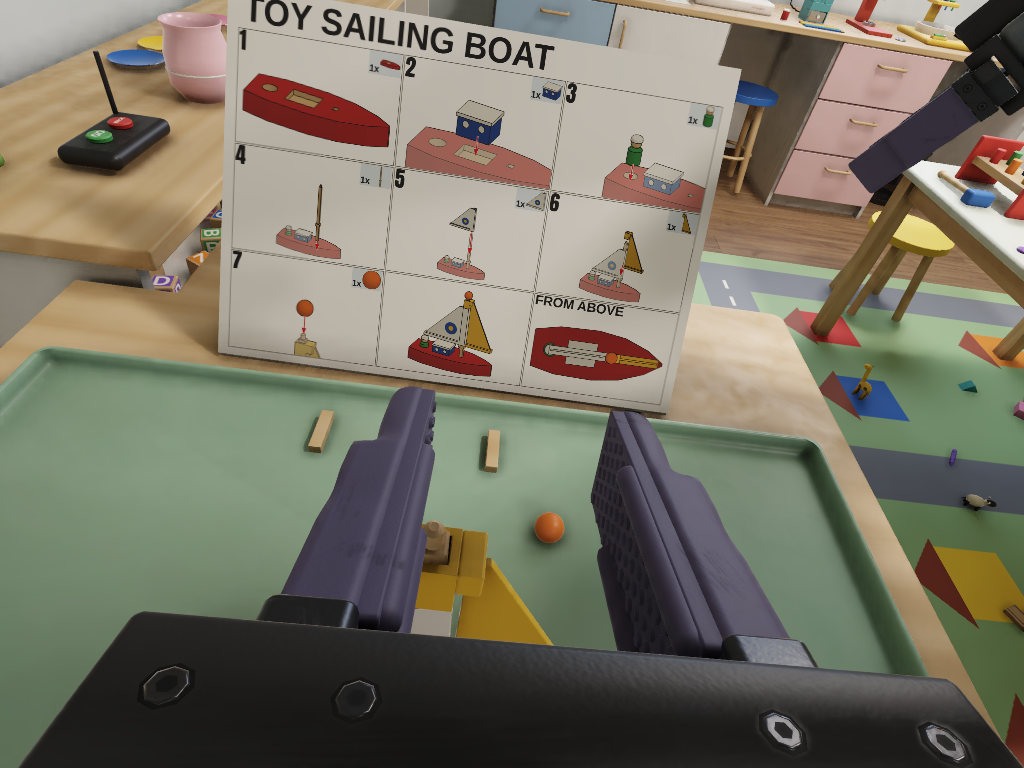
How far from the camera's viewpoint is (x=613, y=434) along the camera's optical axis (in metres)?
0.140

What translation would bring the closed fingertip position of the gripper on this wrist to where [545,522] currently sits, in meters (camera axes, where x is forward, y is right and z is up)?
(0.258, 0.023, -0.084)

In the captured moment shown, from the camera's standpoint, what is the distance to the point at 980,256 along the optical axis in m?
1.424

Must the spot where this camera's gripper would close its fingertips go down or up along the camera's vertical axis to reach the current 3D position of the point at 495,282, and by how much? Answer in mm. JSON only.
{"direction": "up", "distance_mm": 107}

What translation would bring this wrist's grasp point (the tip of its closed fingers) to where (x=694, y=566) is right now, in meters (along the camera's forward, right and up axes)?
(-0.058, 0.029, -0.014)

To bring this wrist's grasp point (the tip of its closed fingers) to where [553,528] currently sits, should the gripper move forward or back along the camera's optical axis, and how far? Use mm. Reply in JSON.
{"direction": "forward", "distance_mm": 256}

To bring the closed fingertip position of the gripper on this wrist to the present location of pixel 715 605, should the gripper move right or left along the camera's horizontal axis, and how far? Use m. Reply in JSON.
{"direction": "right", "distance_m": 0.030}

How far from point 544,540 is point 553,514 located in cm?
2.0

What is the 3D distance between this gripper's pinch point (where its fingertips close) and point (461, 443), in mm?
329

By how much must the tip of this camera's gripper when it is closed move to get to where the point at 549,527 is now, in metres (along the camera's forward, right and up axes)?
(0.256, 0.026, -0.087)

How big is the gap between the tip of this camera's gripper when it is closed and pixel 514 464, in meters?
0.320

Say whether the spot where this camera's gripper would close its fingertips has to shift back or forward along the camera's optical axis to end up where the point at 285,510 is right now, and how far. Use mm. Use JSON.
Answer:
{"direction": "forward", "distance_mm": 257}

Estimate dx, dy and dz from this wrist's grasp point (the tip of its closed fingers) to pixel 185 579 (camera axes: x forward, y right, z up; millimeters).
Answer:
(212, -211, -109)

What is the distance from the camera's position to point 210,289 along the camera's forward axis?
0.590 m

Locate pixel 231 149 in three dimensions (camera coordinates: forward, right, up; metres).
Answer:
(0.479, -0.236, 0.198)

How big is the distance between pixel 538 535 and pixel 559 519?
0.063ft

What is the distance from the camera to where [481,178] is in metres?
0.488

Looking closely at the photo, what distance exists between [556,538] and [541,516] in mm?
19

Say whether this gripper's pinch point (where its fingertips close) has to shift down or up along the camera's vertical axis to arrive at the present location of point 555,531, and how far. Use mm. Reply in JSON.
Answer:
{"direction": "down", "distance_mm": 90}

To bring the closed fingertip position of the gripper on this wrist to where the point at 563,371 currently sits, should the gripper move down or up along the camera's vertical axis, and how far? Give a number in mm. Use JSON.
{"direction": "up", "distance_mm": 28}
